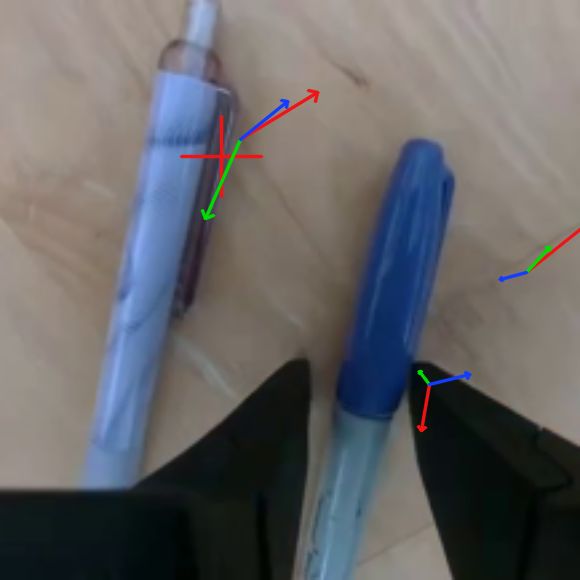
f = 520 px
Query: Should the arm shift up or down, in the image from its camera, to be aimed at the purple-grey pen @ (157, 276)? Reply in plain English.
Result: It's up.
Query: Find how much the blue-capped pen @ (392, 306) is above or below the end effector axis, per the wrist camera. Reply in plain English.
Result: Estimate: 2.0 cm up.
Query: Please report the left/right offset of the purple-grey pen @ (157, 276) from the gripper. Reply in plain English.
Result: Just about 3.8 cm left.
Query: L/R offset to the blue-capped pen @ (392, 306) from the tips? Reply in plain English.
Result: Best guess: 0.5 cm right.
